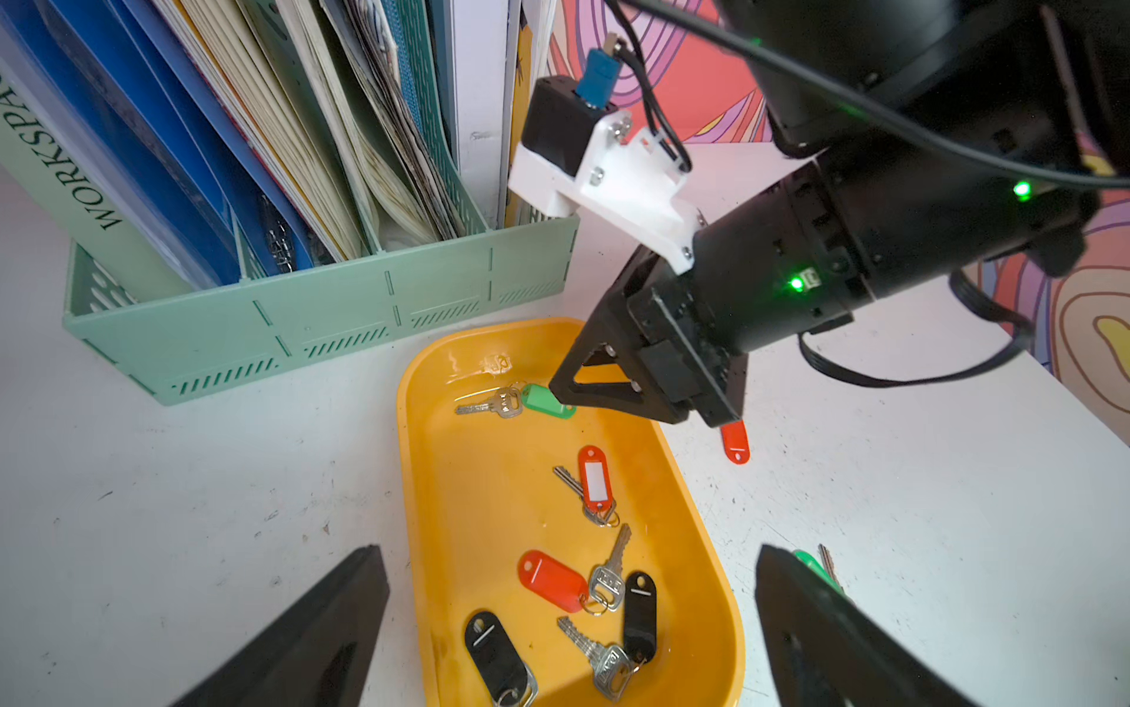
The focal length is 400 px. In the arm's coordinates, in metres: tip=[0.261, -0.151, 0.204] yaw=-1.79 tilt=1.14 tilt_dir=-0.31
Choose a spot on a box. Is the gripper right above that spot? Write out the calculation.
Box: pixel (489, 490)
Where the gripper would land: (509, 636)
Offset right in the image ≈ -0.020 m
Offset up in the image ≈ 0.083 m
Image right, in the arm's axes = (cos(yaw), sin(yaw)) = (cos(-1.79), sin(-1.79)) = (-0.217, -0.976)
Image up, in the arm's axes = (-sin(yaw), cos(yaw)) = (0.976, -0.217)
Move = offset right × image right + offset up × image up = -0.020 × (-0.217, -0.976) + 0.083 × (0.976, -0.217) = (0.085, 0.002) m
Goal = tip + move = (0.261, -0.151) + (0.085, 0.002) = (0.346, -0.149) m
Length of the move = √(0.085² + 0.002²) = 0.085 m
Lined up (within 0.02 m)? 0.085 ≥ 0.02, so no
